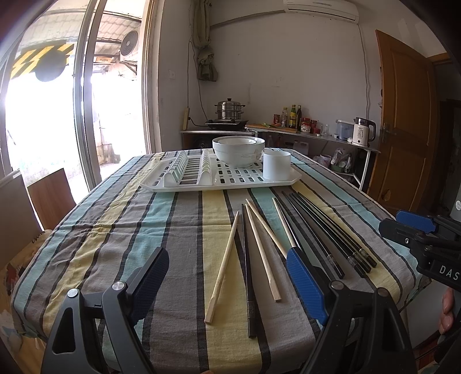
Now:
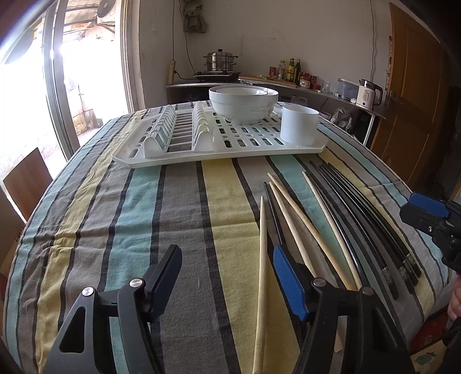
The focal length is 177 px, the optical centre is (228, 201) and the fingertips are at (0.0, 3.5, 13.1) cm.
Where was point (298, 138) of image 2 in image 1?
[274, 175]
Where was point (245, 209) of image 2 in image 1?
[225, 218]
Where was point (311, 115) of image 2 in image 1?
[283, 156]
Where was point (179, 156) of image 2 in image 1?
[187, 187]
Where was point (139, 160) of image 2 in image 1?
[160, 187]
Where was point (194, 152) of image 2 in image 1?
[198, 185]
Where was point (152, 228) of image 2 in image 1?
[166, 224]
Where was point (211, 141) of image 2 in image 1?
[210, 179]
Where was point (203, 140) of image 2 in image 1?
[204, 177]
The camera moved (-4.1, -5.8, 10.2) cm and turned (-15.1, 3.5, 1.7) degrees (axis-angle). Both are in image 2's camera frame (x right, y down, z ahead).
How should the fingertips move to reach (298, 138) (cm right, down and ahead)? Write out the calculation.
In image 1: (274, 175)
Lens distortion: too large to triangulate
Depth ≈ 27.6 cm
Right of the camera ≈ 12.1 cm
Down from the camera ≈ -11.0 cm
From the fingertips = (right, down, depth) − fingertips = (12.1, -11.0, 27.6) − (0.0, 3.5, 13.1) = (12.1, -14.5, 14.5) cm
Between the fingers? no
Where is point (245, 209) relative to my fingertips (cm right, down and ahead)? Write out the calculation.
In image 1: (225, 218)
Lens distortion: small
Without the rotation = (225, 218) rotated by (15.1, -3.5, -1.7) degrees = (214, 171)
Parallax in y = 171 − 209 = -38 px
Pixels from centre = 171 − 201 = -30 px
Depth = (focal length × move down − pixels from centre × move ahead) ÷ parallax = (177 × (-5.8) − (-30) × 10.2) ÷ (-38) = (-1026.6 − (-306)) ÷ (-38) = -720.6 ÷ (-38) = 19.0 cm
Right of the camera = (x − centre x) × depth ÷ focal length = (245 − 228) × 19.0 ÷ 177 = 1.8 cm
Down from the camera = (y − centre y) × depth ÷ focal length = (209 − 201) × 19.0 ÷ 177 = 0.9 cm
From the fingertips = (right, down, depth) − fingertips = (1.8, 0.9, 19.0) − (0.0, 3.5, 13.1) = (1.8, -2.6, 5.9) cm
Between the fingers? no
